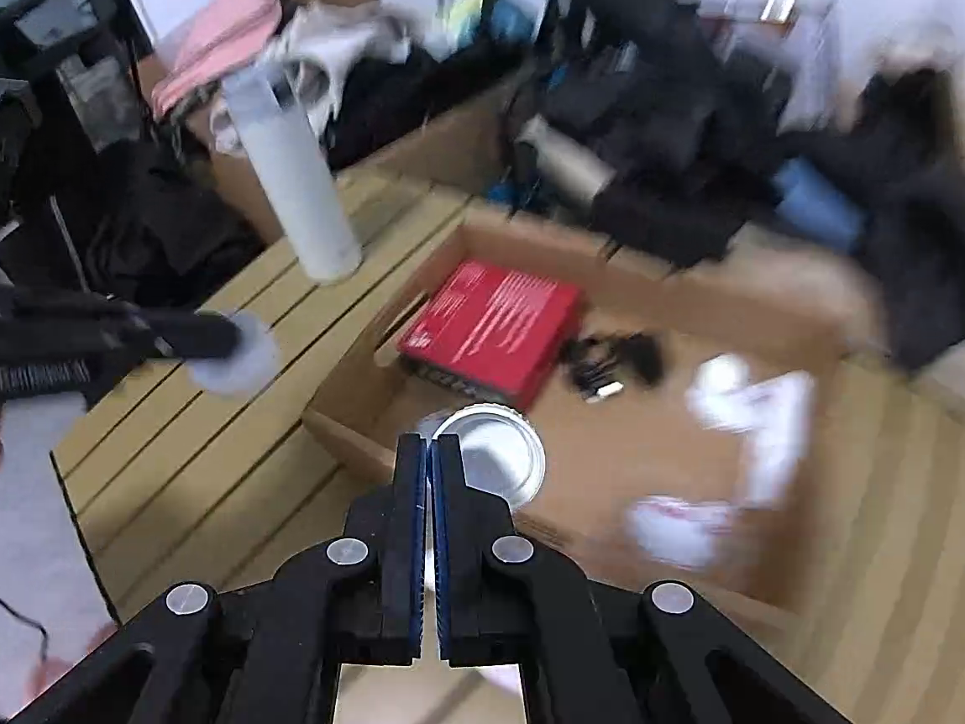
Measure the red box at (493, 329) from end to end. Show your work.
Real size ≈ 10.8 cm
Opposite edges: (427, 302), (557, 356)
Size in the image = √((557 − 427)² + (356 − 302)²) = 141 px
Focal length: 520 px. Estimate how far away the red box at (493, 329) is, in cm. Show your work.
Distance = focal length × real size ÷ size in the image = 520 × 10.8 ÷ 141 = 39.8 cm
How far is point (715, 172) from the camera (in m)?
0.446
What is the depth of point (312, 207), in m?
0.455
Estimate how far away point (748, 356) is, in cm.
32.4
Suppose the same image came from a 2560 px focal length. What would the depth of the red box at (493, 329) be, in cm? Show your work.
Distance = focal length × real size ÷ size in the image = 2560 × 10.8 ÷ 141 = 196.1 cm
